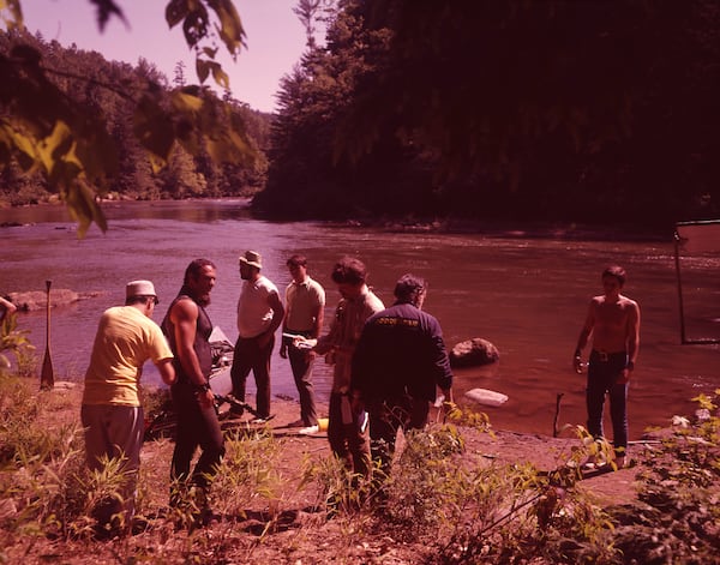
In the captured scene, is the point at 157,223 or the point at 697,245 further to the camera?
the point at 157,223

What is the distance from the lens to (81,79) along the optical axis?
213 cm

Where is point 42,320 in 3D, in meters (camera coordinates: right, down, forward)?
(-7.20, 0.87, 14.66)

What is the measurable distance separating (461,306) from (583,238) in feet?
61.0

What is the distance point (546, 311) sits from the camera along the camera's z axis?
612 inches

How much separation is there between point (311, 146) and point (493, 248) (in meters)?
34.2

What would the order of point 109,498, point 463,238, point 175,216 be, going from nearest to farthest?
1. point 109,498
2. point 463,238
3. point 175,216

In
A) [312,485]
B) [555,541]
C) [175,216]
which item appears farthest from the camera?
[175,216]

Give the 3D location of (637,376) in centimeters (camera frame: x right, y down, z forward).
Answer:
(426, 144, 991)

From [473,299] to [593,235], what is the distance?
738 inches

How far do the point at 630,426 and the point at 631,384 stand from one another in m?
1.97

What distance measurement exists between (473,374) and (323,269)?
13.3m

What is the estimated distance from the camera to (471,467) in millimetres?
5398

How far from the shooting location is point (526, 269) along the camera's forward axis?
22359mm

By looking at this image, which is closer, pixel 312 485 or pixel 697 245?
pixel 312 485

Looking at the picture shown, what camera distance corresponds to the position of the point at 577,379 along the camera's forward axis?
31.9 feet

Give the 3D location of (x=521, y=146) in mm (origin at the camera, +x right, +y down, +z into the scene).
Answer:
(633, -532, 2535)

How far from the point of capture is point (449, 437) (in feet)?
12.8

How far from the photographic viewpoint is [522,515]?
3758 millimetres

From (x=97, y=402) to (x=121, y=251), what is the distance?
2599 cm

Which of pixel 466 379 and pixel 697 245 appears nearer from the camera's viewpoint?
pixel 697 245

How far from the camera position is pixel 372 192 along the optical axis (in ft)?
169

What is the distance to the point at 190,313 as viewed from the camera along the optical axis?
13.7ft
